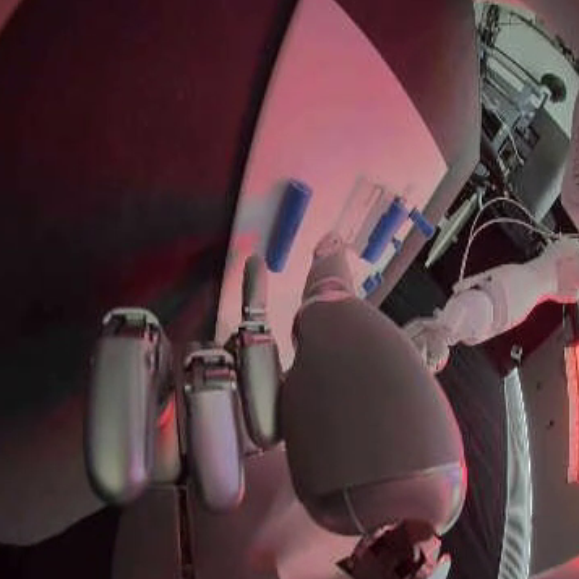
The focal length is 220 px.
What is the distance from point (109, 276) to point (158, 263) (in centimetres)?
2.6

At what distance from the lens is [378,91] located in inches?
4.65

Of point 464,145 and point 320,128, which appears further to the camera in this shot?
point 464,145

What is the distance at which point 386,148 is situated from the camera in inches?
6.49

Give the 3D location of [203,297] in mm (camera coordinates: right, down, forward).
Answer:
(-58, 4, 141)

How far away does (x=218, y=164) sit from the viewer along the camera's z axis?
9.3 cm

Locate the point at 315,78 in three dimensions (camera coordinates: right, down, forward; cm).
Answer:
(1.2, -8.4, 9.0)

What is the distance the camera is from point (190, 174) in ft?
0.286

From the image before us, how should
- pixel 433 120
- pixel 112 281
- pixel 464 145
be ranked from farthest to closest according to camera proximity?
pixel 464 145
pixel 433 120
pixel 112 281

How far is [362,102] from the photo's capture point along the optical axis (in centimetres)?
11.8

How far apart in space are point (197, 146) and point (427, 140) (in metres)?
0.246

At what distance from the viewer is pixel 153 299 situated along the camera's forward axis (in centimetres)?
11.1

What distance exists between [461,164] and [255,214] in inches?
20.26

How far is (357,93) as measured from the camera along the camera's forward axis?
0.111m

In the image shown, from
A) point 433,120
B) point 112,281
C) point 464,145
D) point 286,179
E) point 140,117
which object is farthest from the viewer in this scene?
point 464,145

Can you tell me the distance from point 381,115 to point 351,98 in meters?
0.041

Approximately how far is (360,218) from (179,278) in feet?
0.511

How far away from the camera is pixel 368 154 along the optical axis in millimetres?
156

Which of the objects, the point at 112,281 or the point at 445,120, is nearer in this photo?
the point at 112,281

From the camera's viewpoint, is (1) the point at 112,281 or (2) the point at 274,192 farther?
(2) the point at 274,192

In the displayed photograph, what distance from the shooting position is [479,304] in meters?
0.326

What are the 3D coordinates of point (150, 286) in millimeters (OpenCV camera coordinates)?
(-75, -3, 105)

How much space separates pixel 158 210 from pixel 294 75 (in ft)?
0.255
